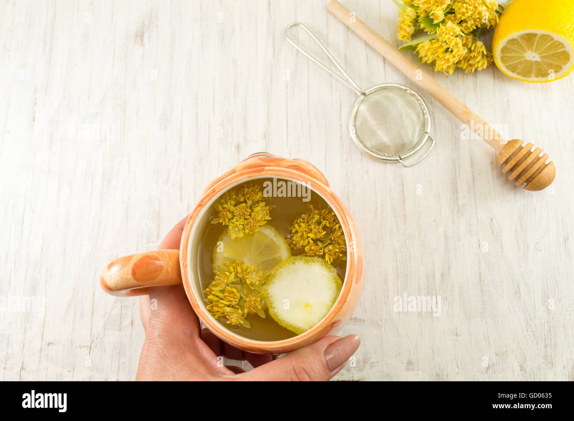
Which is closer: the metal tea strainer, the bunch of yellow flowers at (236, 293)? The bunch of yellow flowers is nearer the lens.
Along the viewing direction, how far away is the point at (31, 118)? I need it in cm. No need to be exact. Roughly 42 cm from the viewpoint.
The point at (547, 262) and the ceramic mug at (191, 235): which is further from the camera? The point at (547, 262) is more distant.
Could you work out the distance between the point at (37, 343) and the metal tea strainer at (383, 115)? I need it in cm. No need to be exact. Straight line: 27 cm.
